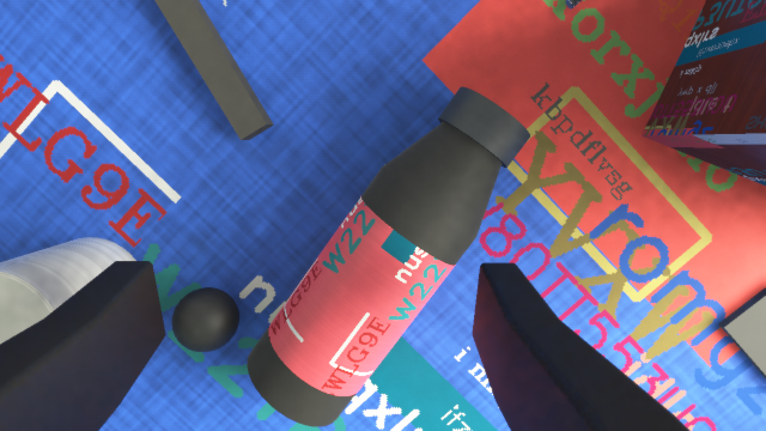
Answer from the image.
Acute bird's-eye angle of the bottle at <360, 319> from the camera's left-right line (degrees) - 55°
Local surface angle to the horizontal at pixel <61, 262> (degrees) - 90°
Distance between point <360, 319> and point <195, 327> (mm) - 67 mm
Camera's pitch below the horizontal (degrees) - 81°
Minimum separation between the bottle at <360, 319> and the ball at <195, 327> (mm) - 11 mm
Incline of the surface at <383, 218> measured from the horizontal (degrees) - 32°
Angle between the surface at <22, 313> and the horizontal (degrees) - 0°
